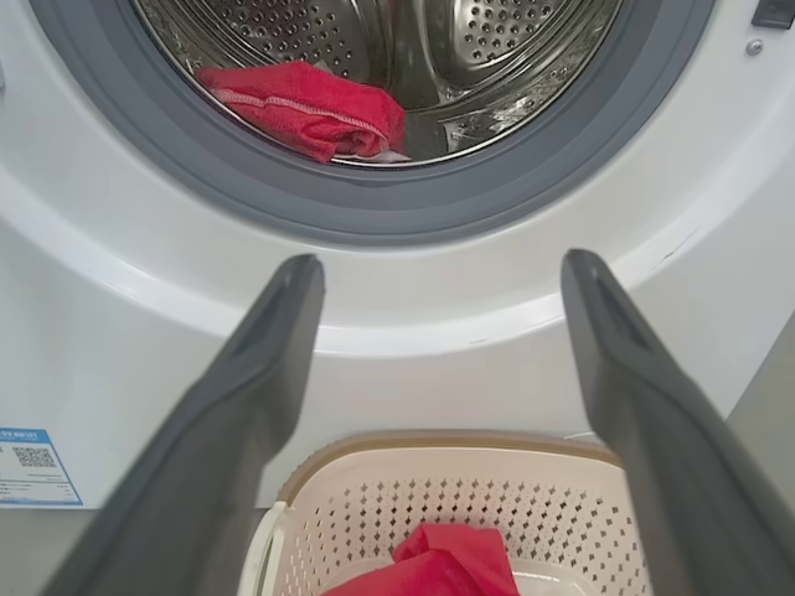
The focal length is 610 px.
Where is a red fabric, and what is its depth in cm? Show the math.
Location: (333, 115)
Edges: (286, 145), (314, 67)
Size in the image = √((314 - 286)² + (145 - 67)²) = 83 px
Actual size ≈ 5.4 cm
Depth = focal length × actual size / size in the image = 610 × 5.4 / 83 = 39.7 cm
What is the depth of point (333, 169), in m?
0.395
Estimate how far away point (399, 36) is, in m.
0.638
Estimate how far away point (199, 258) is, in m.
0.360
